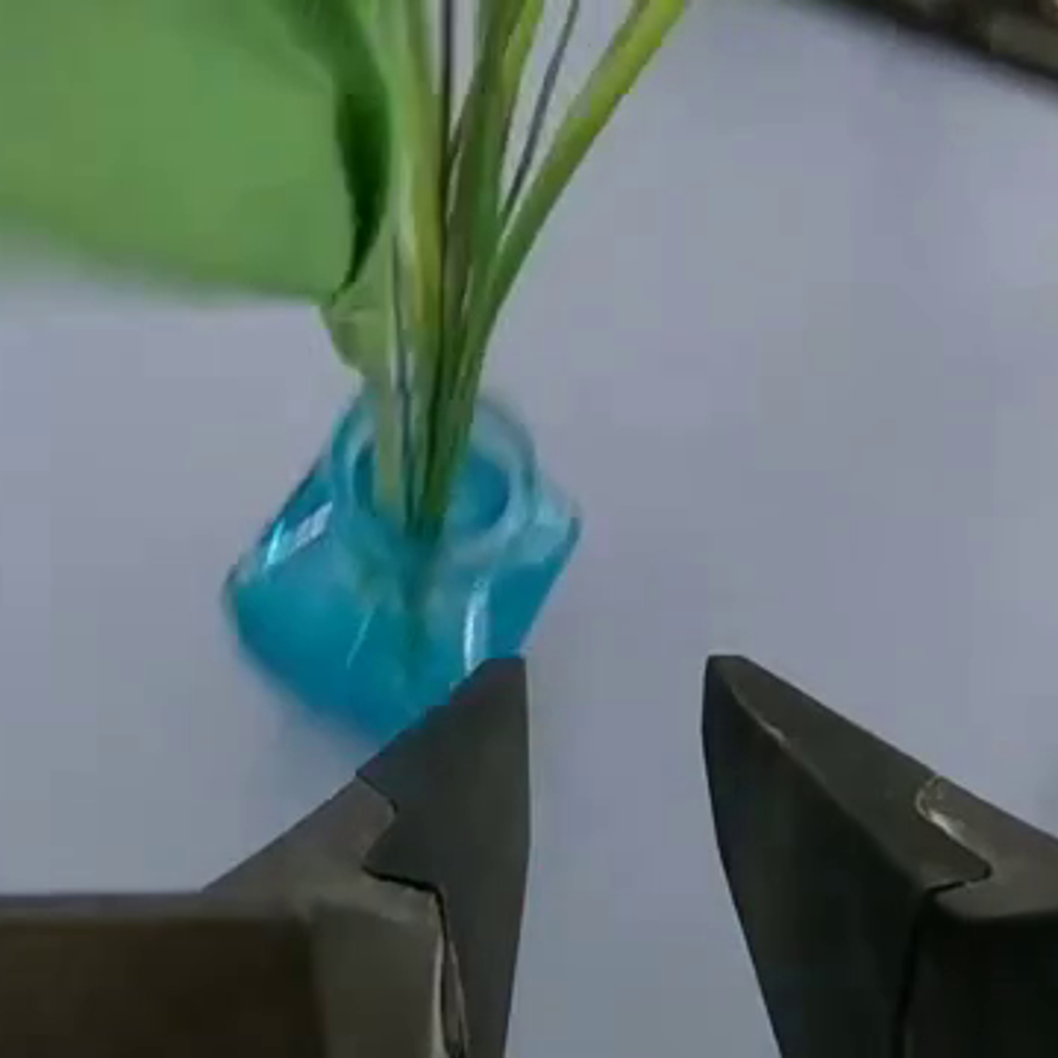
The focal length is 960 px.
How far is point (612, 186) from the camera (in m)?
0.446
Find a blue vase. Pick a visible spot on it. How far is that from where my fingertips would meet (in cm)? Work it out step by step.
Where the fingertips would meet: at (618, 705), depth ≈ 11.0 cm
Blue vase: at (374, 606), depth ≈ 20.6 cm
Forward = object depth − fingertip depth = 20.6 − 11.0 = 9.6 cm
Right of the fingertips ≈ -4.4 cm
Down from the fingertips ≈ -0.4 cm
Total distance = √(forward² + right² + down²) = √(9.6² + (-4.4)² + (-0.4)²) = 10.6 cm
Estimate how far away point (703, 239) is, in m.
0.441
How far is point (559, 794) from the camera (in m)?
0.301
